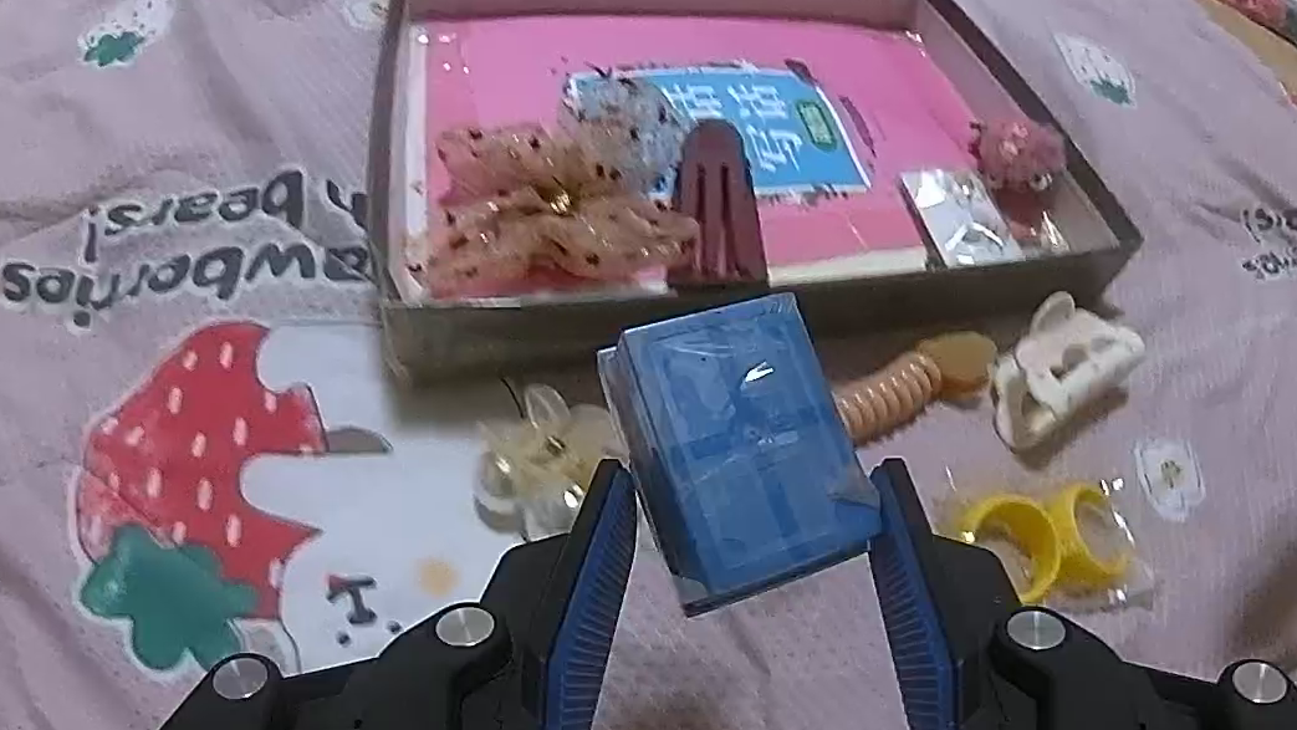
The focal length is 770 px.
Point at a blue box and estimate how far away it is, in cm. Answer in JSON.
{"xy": [736, 453], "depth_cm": 10.8}
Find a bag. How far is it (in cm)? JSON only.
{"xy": [1046, 535], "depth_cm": 22.5}
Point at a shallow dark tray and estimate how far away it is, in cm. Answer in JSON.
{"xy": [1096, 203], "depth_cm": 33.2}
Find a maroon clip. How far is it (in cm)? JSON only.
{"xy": [715, 218], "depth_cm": 27.3}
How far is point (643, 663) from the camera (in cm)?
18.5
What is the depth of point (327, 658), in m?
0.159
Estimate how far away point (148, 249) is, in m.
0.221
